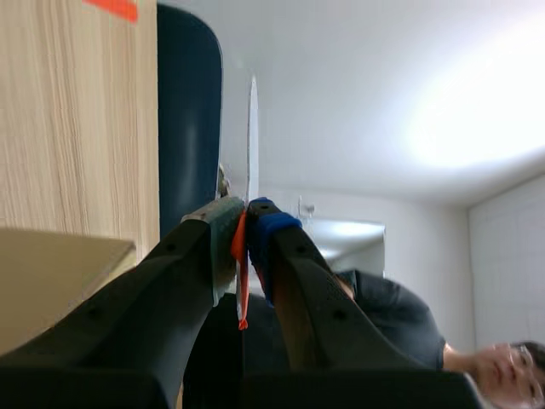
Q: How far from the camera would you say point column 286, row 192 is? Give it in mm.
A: about 2598 mm
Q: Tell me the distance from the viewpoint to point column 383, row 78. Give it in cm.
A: about 134.5 cm
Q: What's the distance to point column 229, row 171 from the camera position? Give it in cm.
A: about 236.0 cm
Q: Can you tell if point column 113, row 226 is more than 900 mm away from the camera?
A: no
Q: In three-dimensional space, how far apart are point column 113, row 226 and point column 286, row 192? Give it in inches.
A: about 88.0 in
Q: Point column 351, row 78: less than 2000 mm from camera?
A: yes
